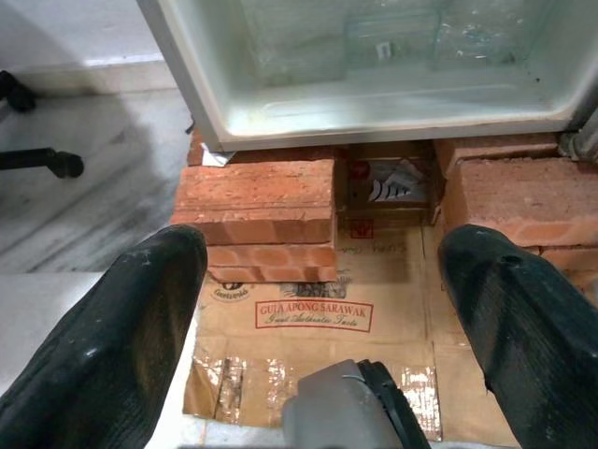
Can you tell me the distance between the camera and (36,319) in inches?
25.05

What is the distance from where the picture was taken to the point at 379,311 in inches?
22.15

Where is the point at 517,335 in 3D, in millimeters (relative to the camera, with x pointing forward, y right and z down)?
(68, 39, 20)

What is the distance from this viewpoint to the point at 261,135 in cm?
45.7

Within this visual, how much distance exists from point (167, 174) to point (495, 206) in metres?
0.61

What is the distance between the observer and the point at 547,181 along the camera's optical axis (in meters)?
0.42

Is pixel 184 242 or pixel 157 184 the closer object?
pixel 184 242

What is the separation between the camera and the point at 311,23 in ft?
1.41

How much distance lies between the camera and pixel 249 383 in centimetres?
53.1

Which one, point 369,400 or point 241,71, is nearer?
point 369,400

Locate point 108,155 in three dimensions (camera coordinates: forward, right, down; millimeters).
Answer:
(826, -418, -145)

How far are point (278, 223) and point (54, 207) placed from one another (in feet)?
1.90

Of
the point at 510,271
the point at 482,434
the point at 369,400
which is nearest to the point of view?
the point at 510,271

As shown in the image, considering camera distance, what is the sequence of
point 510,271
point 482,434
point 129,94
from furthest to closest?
point 129,94 > point 482,434 > point 510,271

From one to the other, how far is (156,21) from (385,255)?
43.8cm

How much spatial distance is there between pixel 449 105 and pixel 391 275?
0.27m

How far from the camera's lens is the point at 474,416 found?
48.1cm

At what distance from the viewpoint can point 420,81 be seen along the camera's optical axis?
0.46 meters

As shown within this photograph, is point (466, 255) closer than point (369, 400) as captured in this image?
Yes

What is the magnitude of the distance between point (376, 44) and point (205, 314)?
0.45m

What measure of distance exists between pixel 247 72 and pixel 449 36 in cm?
24.1

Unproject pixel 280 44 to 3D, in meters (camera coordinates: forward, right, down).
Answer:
(0.454, -0.025, -0.211)

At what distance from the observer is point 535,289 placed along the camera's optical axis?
6.5cm
